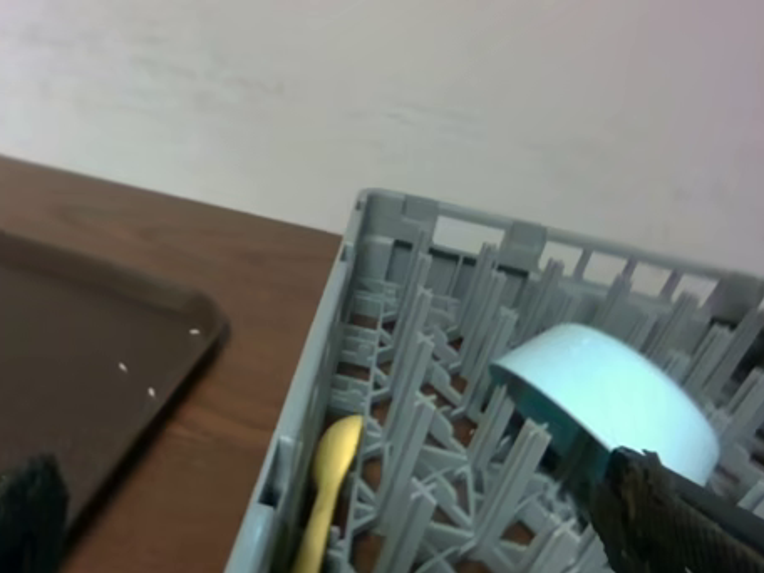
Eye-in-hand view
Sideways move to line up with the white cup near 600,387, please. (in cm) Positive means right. +12.5
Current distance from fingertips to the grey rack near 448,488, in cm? 22.2
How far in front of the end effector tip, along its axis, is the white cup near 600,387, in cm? 13.5
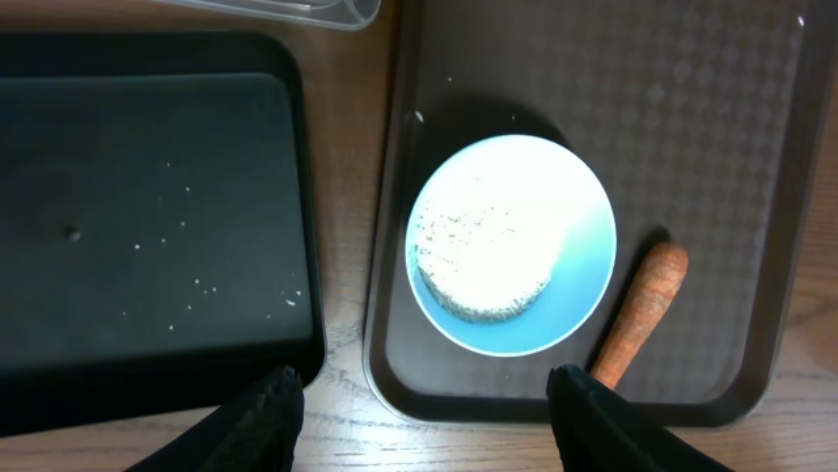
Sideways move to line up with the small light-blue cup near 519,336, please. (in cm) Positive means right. +6.0
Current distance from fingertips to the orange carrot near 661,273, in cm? 23.4
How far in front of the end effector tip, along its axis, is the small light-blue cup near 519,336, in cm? 13.6
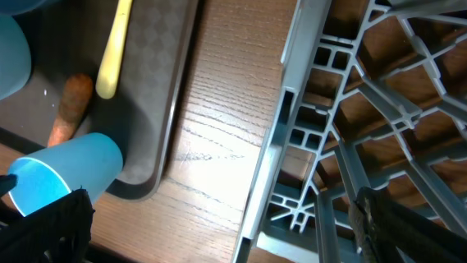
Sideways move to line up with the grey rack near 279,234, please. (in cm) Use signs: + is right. +5.6
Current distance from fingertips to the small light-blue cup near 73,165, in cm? 18.9
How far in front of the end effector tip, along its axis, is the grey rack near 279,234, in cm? 10.4
